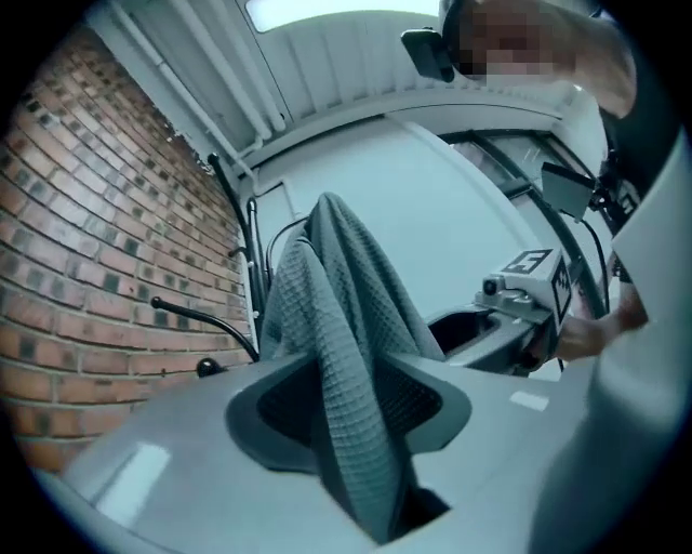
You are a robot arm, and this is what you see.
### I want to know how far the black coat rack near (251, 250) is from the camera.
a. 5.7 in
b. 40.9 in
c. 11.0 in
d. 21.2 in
c. 11.0 in

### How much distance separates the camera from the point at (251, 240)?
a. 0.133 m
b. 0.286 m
b. 0.286 m

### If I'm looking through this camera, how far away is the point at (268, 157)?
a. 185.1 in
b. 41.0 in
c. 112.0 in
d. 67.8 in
b. 41.0 in

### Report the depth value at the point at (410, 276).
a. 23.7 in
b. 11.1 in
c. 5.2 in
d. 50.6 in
a. 23.7 in

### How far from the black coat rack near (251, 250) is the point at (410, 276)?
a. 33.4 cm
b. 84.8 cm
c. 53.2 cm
c. 53.2 cm

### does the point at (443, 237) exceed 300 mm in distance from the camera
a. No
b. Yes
b. Yes

